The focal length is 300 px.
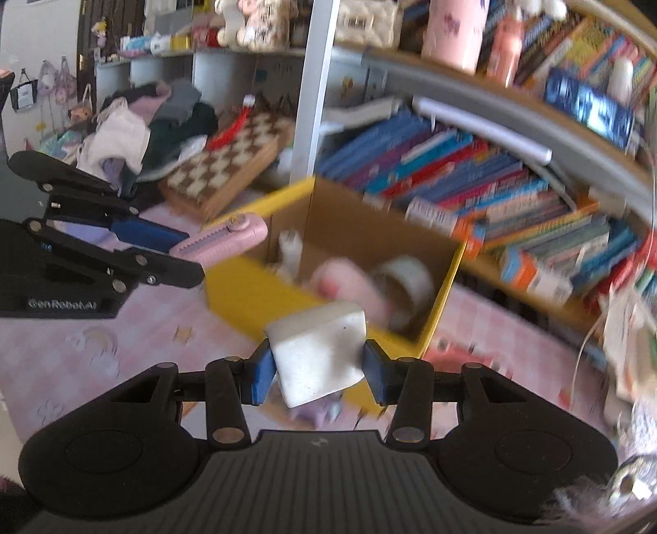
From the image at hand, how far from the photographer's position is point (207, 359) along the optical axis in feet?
1.030

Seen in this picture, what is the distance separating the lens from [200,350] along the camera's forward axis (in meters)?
0.321

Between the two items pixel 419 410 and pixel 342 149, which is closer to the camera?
pixel 419 410

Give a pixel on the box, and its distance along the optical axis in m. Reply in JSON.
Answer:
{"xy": [242, 293], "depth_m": 0.300}

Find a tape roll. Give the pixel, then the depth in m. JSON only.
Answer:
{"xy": [406, 284], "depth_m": 0.337}

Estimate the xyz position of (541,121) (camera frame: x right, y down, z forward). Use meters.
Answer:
(0.384, -0.260, 0.372)

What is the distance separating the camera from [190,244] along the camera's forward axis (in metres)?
0.186

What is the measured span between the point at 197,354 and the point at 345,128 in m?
0.499

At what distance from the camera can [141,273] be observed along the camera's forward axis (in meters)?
0.128

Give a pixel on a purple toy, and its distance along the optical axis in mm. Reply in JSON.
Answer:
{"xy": [316, 409], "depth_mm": 256}

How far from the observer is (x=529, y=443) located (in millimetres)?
45

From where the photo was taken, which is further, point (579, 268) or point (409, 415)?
point (579, 268)

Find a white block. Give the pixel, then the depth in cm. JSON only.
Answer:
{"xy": [318, 355], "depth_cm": 13.3}

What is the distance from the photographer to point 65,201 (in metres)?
0.128

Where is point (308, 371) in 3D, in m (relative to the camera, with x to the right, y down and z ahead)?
(-0.004, 0.044, 0.133)

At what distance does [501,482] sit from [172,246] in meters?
0.208

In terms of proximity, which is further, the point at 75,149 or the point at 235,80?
the point at 235,80

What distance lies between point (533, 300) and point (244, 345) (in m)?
0.469

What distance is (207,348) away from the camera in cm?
32.4

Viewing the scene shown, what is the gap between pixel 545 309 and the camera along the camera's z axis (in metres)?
0.422

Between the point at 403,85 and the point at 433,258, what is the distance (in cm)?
47.5

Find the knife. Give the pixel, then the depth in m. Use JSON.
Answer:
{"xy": [222, 242], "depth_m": 0.189}
